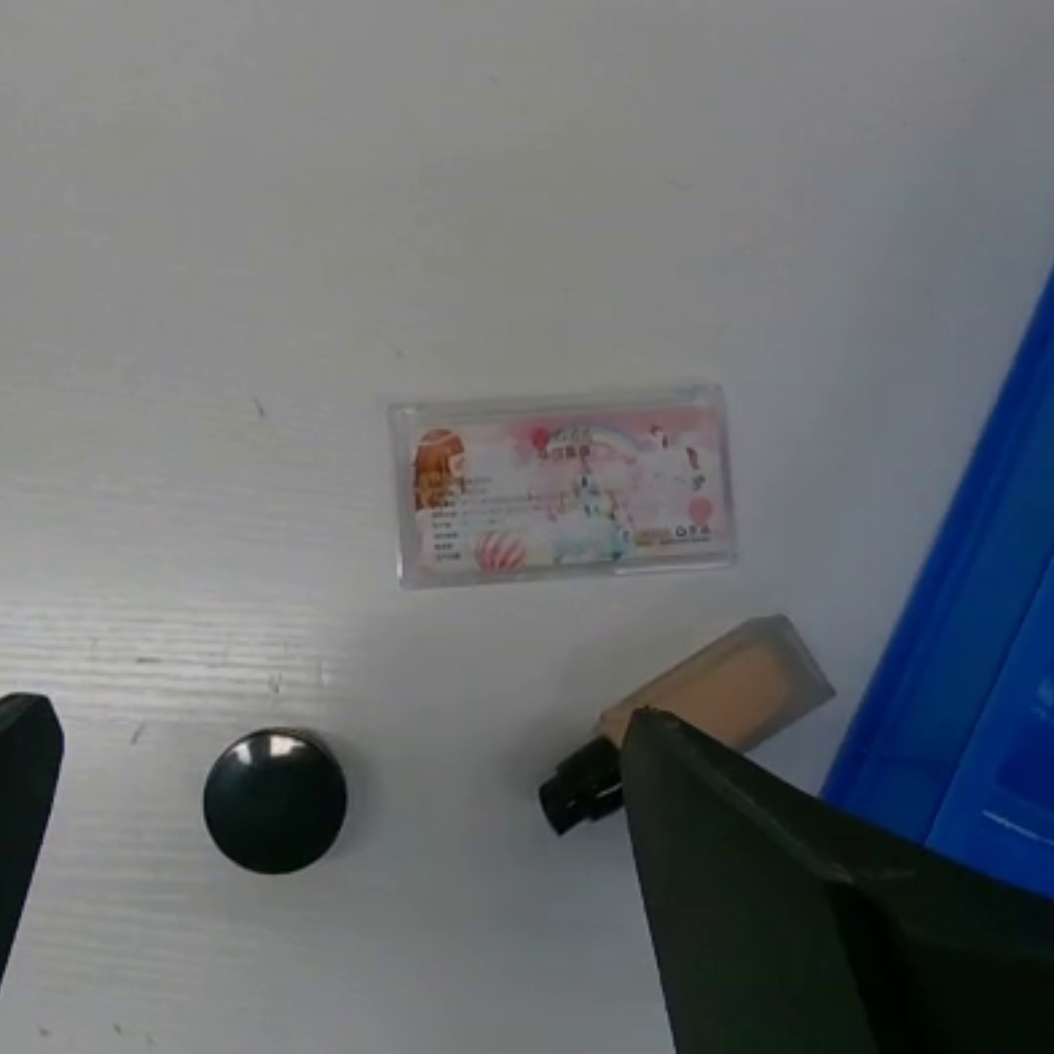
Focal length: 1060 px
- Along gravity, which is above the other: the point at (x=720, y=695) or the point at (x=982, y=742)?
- The point at (x=982, y=742).
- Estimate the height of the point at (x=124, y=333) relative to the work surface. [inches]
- 0.0 inches.
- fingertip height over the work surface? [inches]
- 8.5 inches.
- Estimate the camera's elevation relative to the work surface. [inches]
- 14.4 inches.
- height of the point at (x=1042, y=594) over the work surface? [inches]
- 3.2 inches.
